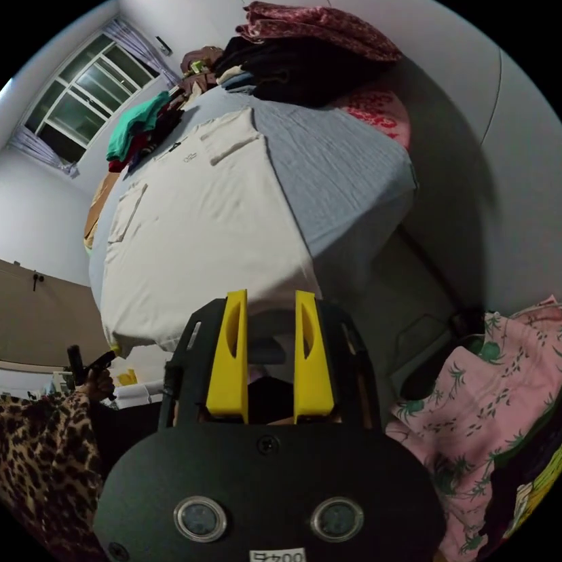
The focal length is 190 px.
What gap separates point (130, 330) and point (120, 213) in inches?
20.44

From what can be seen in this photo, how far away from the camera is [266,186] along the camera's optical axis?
13.15 inches

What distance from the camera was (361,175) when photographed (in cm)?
28.7

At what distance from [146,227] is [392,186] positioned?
595mm

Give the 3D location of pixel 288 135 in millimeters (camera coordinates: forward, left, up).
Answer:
(376, -21, 343)

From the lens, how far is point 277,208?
311mm

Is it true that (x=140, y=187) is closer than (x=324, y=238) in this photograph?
No

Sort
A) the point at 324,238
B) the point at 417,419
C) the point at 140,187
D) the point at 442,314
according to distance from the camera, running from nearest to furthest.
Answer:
the point at 324,238 → the point at 417,419 → the point at 140,187 → the point at 442,314

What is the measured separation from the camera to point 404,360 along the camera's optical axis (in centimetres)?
88.0

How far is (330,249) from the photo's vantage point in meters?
0.272

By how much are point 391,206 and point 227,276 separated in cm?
31.1

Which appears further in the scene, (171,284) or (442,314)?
(442,314)

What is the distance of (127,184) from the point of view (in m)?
0.677

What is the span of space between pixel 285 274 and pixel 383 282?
0.983 meters

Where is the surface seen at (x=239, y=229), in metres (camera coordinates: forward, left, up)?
(0.325, 0.073, 0.093)

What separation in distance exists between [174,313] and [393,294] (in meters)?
1.112

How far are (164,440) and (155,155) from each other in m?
1.018

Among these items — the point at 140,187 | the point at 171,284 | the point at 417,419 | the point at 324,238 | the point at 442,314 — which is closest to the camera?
the point at 324,238

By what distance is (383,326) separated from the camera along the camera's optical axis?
983 mm

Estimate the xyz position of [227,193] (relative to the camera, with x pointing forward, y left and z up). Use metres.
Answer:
(0.365, 0.110, 0.183)

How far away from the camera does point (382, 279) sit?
1051mm

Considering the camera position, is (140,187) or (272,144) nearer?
(272,144)

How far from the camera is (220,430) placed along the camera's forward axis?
4.3 cm
